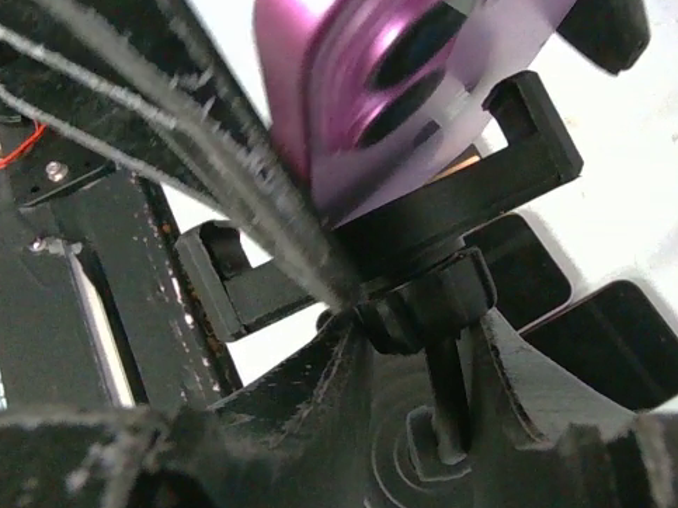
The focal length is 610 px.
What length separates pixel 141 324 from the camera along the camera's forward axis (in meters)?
0.402

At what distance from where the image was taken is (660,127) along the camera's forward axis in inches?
15.00

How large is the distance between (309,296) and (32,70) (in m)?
0.064

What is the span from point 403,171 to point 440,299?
26mm

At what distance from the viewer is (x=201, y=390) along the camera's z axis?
37.5 centimetres

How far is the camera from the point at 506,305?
0.349 metres

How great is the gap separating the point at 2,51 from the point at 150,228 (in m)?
0.325

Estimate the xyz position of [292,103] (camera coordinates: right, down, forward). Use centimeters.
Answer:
(-0.5, -1.5, 6.2)

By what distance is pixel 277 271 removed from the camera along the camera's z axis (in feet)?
0.394

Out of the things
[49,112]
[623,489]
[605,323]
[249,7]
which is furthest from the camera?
[249,7]

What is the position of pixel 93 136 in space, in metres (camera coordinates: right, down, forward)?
(-0.043, -0.021, 0.112)

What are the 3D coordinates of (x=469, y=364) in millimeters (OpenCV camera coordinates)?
(26, 22, 117)

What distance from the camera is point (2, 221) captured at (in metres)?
0.453

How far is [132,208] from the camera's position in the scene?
43.9cm

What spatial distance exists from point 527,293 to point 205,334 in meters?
0.200

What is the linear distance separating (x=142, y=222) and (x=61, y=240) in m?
0.055

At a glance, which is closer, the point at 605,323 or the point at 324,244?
the point at 324,244

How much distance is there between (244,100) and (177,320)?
0.333m

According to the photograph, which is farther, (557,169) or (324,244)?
(557,169)

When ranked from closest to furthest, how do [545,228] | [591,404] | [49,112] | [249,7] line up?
[591,404], [49,112], [545,228], [249,7]

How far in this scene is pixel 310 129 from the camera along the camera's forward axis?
6.8cm

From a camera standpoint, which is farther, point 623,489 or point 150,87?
point 150,87

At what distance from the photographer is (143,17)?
7.4 centimetres
